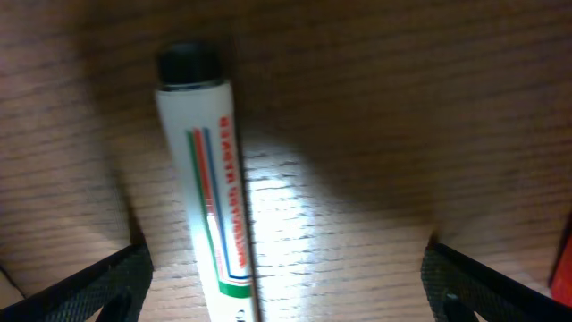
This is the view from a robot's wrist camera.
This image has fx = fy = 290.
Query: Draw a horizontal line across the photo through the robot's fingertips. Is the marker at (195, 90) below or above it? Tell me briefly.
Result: The marker at (195, 90) appears above the robot's fingertips in the photo.
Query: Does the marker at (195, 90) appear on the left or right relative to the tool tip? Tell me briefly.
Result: From what I can see, left.
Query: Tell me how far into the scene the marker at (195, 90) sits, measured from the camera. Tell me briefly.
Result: Somewhere near 6.1 cm.
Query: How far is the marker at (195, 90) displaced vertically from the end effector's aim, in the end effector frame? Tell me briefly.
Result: Estimate: 5.9 cm up.
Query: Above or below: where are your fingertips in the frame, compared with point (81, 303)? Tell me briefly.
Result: In the frame, the fingertips are above point (81, 303).
